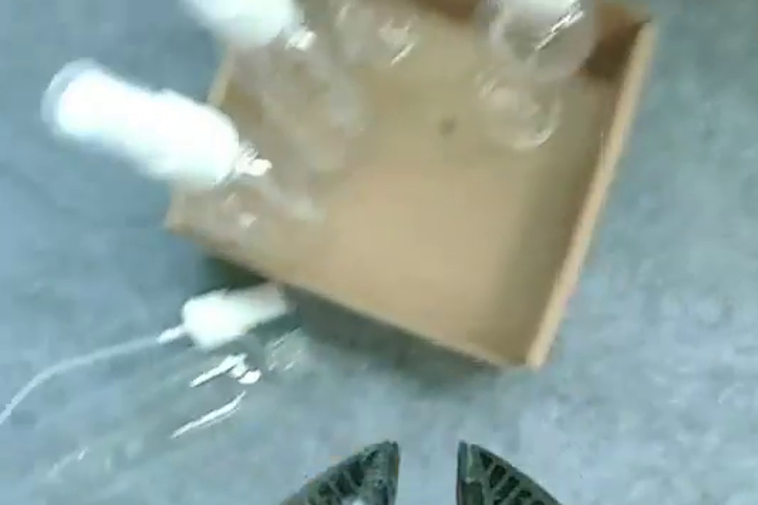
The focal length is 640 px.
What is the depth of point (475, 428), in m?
0.285
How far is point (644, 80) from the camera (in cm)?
29.2
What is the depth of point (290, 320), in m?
0.286
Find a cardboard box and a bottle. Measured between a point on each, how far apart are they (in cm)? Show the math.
Cardboard box: pixel (454, 241), depth ≈ 28.7 cm
Bottle: pixel (179, 141), depth ≈ 16.8 cm
Difference across the image ≈ 7.1 cm
Depth difference = 28.7 - 16.8 = 11.9 cm
Distance = sqrt(difference across the image^2 + depth difference^2) = sqrt(7.1^2 + 11.9^2) = 13.9 cm
